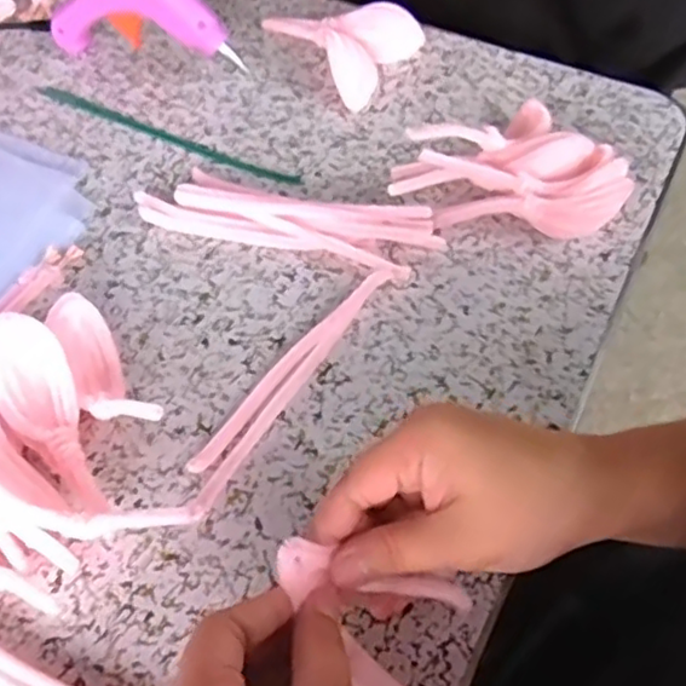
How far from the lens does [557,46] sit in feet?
1.947

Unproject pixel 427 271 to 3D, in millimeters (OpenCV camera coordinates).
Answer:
(47, -40, 412)

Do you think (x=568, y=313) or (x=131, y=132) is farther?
(x=131, y=132)

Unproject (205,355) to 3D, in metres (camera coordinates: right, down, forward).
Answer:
(-0.072, 0.006, 0.384)

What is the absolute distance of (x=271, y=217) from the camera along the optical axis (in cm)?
41.7

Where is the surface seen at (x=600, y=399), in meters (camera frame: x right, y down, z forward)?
(0.388, 0.086, 1.125)

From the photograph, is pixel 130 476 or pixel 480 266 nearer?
pixel 130 476

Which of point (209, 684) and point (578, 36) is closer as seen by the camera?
point (209, 684)

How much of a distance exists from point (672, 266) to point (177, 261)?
1.036 meters

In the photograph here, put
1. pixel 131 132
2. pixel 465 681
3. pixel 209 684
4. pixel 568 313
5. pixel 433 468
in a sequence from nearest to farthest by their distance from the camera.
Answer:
pixel 209 684, pixel 433 468, pixel 465 681, pixel 568 313, pixel 131 132

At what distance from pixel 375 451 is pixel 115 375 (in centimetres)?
16.7

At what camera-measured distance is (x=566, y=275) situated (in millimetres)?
410

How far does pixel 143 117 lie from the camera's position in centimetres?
48.0

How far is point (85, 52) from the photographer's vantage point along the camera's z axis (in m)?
0.515

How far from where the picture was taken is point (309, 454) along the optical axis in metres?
0.353

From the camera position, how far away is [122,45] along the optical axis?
1.695ft

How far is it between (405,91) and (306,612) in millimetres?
355

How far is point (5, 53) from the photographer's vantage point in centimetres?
51.7

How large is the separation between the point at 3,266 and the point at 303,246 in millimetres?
168

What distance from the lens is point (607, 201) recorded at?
0.408 meters

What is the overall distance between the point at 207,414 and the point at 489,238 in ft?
0.613

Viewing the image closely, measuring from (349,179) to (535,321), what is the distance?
0.143 m

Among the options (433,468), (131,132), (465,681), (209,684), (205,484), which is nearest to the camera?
(209,684)
